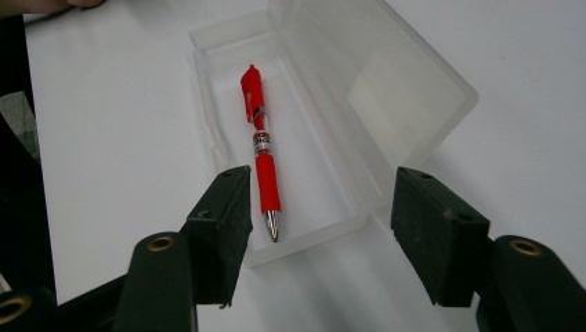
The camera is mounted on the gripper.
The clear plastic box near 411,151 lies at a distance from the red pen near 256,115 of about 11.3 cm.
